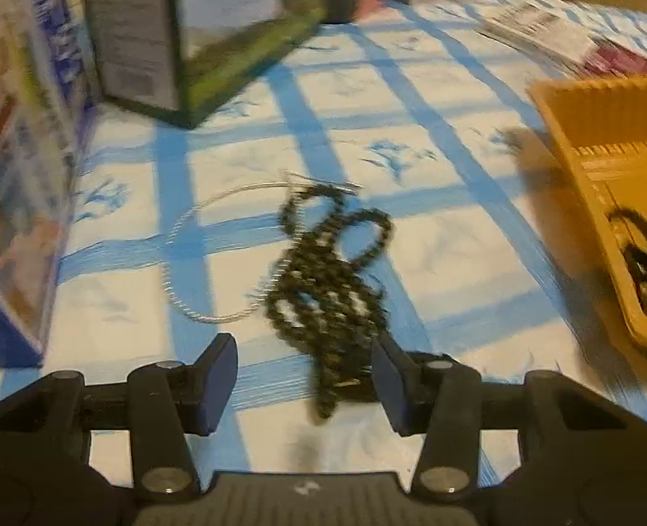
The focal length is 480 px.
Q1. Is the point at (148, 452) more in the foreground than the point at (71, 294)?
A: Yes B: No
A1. A

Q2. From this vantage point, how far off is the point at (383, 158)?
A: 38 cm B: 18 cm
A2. A

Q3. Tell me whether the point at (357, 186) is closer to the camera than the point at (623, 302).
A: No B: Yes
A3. A

